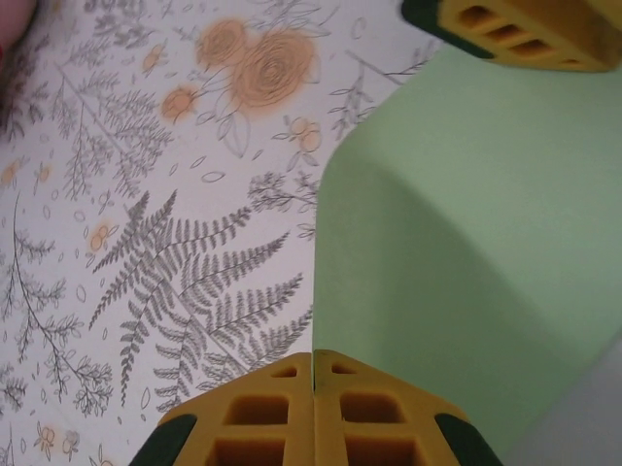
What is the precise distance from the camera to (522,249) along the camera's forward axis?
0.11 metres

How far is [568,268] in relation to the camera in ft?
0.34

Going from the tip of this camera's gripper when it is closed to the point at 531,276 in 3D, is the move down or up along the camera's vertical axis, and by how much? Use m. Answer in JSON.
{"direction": "up", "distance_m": 0.022}

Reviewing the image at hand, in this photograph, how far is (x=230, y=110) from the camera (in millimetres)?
183

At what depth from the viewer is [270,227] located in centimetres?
15.5

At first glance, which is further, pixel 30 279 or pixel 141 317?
pixel 30 279

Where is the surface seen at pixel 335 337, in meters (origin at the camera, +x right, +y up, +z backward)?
(0.008, -0.036, -0.130)

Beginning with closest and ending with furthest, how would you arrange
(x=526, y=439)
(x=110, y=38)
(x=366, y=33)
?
1. (x=526, y=439)
2. (x=366, y=33)
3. (x=110, y=38)

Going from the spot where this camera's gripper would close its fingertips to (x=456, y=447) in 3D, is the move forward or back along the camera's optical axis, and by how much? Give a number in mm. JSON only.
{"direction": "back", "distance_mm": 38}

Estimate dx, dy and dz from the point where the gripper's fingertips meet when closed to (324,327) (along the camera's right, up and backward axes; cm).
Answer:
(0.4, 0.1, -3.9)

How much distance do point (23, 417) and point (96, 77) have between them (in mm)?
199

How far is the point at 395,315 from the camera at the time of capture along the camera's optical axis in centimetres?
12.6

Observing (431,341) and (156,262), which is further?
(156,262)

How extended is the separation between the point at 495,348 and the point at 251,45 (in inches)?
6.76

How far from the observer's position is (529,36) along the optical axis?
0.11 meters

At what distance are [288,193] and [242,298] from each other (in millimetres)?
46

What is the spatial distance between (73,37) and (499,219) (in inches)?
12.05

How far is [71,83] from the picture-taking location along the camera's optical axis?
0.25 metres

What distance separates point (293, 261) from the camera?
0.15m

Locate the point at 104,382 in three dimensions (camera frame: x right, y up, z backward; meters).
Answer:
(-0.093, -0.067, -0.171)

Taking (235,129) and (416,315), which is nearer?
(416,315)

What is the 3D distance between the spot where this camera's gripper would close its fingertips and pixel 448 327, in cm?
4.8

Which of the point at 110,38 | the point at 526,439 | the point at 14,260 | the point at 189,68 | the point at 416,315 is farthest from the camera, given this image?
the point at 110,38

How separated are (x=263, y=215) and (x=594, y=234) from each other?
11.1 centimetres

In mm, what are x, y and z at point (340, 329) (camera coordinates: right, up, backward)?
(10, -33, -130)

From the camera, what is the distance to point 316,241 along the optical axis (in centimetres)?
14.5

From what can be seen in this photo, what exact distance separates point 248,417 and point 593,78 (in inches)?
5.36
